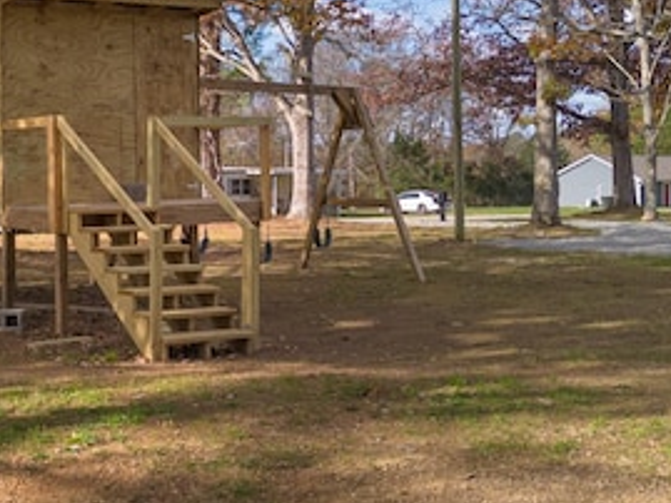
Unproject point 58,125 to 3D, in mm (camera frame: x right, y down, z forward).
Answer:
(-2238, -1015, 8515)

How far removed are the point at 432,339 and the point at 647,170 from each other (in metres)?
19.0

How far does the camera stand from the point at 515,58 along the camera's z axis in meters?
35.3

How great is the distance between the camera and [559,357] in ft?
27.2

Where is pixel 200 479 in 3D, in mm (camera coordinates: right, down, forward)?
(-608, 1017, 4888)

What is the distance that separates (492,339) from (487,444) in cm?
362

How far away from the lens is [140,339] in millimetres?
7974

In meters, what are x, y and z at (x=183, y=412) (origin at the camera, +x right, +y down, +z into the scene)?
(-0.87, 0.91, 6.17)

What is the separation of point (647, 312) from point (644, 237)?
11570 mm

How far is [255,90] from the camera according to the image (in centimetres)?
1372

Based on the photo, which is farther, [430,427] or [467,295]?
[467,295]

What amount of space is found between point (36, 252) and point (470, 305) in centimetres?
1029

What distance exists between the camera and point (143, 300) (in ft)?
27.2

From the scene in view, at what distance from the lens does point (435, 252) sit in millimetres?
18818

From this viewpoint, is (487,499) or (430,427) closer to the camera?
(487,499)

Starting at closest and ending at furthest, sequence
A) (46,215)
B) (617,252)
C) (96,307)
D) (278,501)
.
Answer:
(278,501) → (46,215) → (96,307) → (617,252)

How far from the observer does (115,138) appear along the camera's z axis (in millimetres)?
9887

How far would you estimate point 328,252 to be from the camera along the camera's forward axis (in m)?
19.0

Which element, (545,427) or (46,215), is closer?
(545,427)

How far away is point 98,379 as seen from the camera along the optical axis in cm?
720

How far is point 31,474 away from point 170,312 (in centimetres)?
320

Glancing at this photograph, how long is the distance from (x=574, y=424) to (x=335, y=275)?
9.06 meters

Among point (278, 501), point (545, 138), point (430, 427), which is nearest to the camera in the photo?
point (278, 501)
